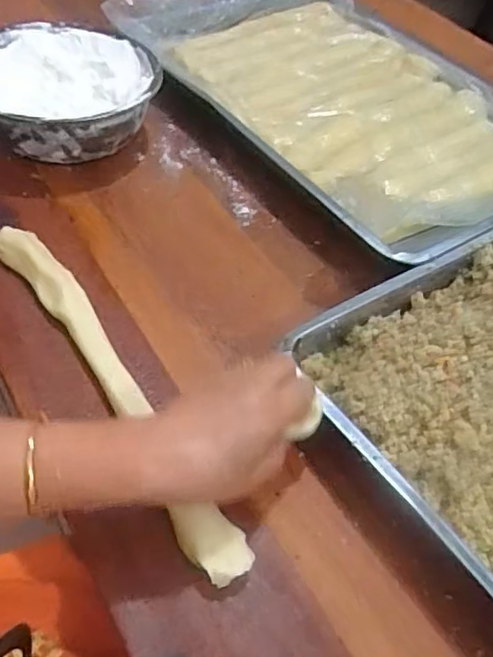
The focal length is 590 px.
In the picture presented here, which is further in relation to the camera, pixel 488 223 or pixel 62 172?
pixel 62 172

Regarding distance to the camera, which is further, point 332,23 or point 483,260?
point 332,23

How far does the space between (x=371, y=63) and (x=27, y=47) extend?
1.537 feet

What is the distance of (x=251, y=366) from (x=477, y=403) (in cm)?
17.5

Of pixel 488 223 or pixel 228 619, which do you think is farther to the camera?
pixel 488 223

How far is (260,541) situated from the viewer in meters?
0.418

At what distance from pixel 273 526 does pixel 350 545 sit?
0.057 metres

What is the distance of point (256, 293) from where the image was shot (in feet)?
1.949

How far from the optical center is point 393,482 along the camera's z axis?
404 millimetres

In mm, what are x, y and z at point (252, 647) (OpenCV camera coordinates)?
(4, 203, 372)

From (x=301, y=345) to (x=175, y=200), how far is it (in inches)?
9.85

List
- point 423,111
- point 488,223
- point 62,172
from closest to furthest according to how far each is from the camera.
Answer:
point 488,223
point 62,172
point 423,111

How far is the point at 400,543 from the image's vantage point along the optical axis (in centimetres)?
42.3

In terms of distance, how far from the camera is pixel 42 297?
1.749ft

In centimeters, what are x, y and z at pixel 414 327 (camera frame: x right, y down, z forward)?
(14.3, -0.1, 50.1)

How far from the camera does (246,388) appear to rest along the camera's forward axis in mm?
392

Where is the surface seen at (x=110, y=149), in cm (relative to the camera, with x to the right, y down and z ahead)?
(-15.6, -20.6, 69.1)

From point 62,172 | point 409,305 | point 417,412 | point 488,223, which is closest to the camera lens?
point 417,412

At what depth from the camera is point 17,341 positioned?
0.525m

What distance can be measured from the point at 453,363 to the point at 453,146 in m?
0.393

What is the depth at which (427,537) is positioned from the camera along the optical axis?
42.4 centimetres

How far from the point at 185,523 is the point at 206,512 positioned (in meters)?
0.016

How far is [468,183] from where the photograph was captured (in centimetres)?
68.3
